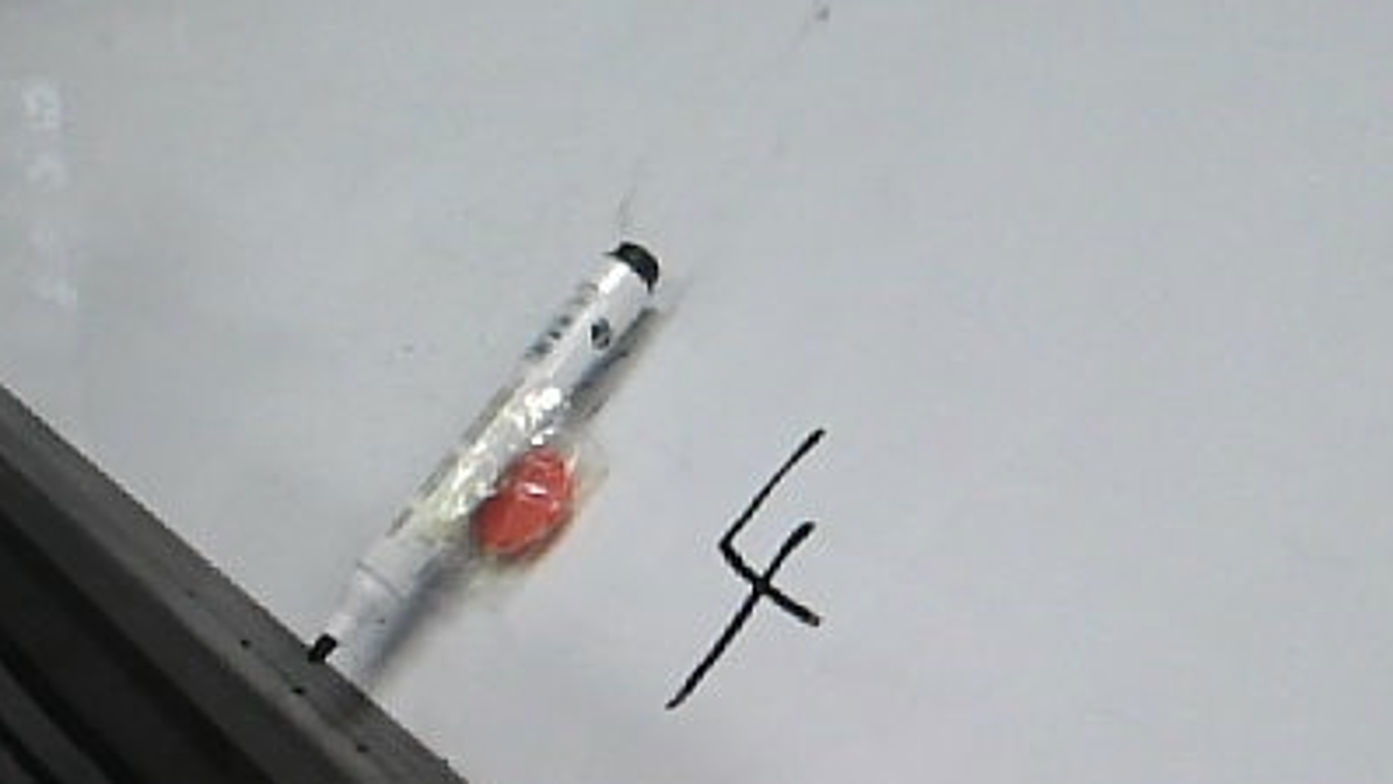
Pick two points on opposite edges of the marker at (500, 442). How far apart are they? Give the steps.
True size ≈ 12.8 cm
Endpoints: (332, 654), (650, 254)
Size in the image = √((650 − 332)² + (654 − 254)²) = 511 px
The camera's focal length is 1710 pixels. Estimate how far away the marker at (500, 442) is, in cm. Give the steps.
Depth = focal length × true size / size in the image = 1710 × 12.8 / 511 = 42.8 cm
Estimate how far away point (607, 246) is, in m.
0.459
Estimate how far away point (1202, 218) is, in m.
0.355
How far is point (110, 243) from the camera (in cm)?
61.8
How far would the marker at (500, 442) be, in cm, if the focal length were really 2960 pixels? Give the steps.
Depth = focal length × true size / size in the image = 2960 × 12.8 / 511 = 74.1 cm
